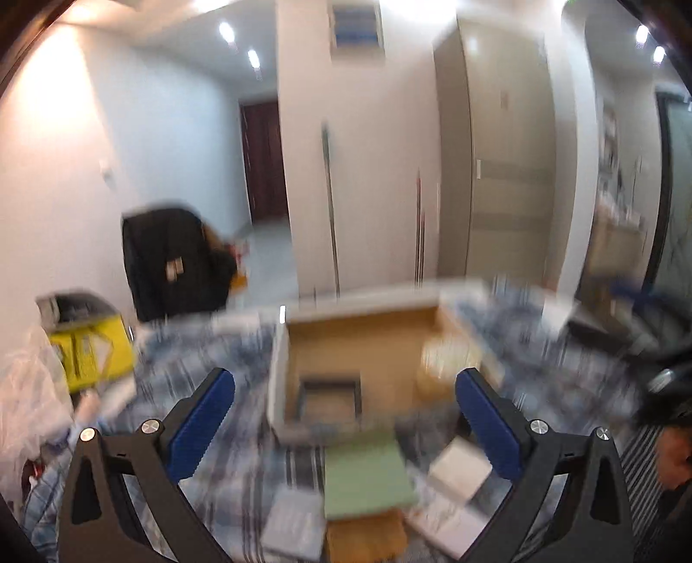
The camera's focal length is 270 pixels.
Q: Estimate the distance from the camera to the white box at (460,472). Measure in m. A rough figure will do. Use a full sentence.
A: In camera coordinates, the white box at (460,472) has a depth of 0.2 metres.
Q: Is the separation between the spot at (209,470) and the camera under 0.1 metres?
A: no
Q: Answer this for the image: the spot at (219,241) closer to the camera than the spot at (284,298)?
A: yes
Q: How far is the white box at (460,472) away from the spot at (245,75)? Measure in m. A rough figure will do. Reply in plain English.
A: Straight-line distance, the white box at (460,472) to the spot at (245,75): 4.4 metres.
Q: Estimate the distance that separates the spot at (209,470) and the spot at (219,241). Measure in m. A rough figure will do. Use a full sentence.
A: The vector from the spot at (209,470) to the spot at (219,241) has a length of 1.3 metres.
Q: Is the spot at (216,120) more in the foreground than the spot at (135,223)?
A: no
